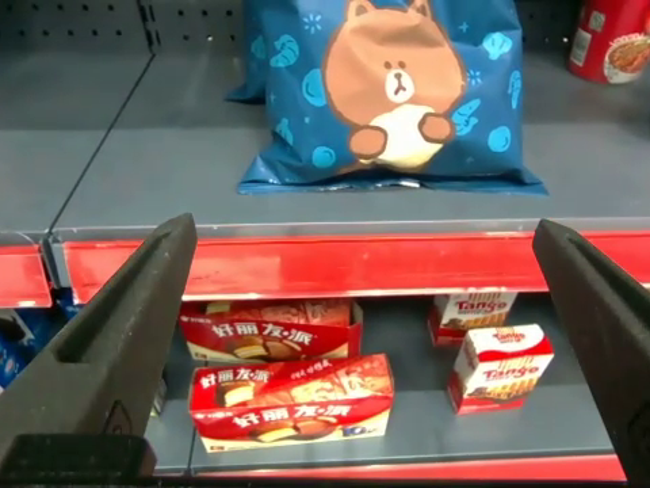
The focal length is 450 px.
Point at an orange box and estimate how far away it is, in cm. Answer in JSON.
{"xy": [294, 401], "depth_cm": 53.8}
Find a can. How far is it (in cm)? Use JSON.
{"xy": [623, 29], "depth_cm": 42.0}
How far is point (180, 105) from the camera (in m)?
0.40
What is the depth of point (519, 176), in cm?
31.5
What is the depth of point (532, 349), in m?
0.57
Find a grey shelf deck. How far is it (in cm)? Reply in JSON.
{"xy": [6, 133], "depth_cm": 35.8}
